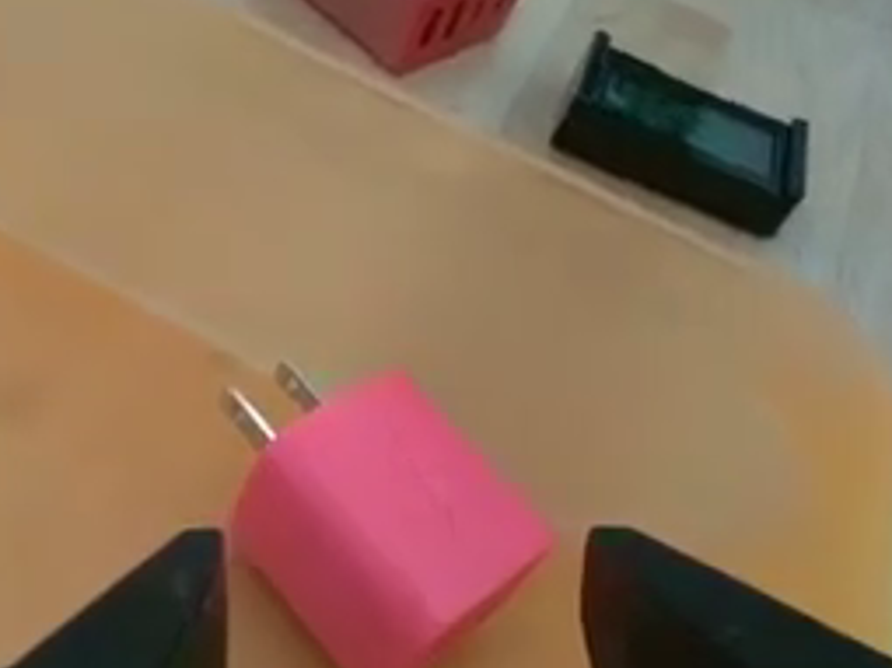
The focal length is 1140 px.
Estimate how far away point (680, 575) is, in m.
0.09
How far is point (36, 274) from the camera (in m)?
0.23
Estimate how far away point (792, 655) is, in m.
0.08
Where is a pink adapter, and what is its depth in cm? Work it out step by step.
Position in the image: (386, 529)
Endpoints: (282, 425), (471, 627)
Size in the image = √((471 - 282)² + (627 - 425)²) = 277 px
True size ≈ 4.1 cm
Depth = focal length × true size / size in the image = 1140 × 4.1 / 277 = 16.9 cm
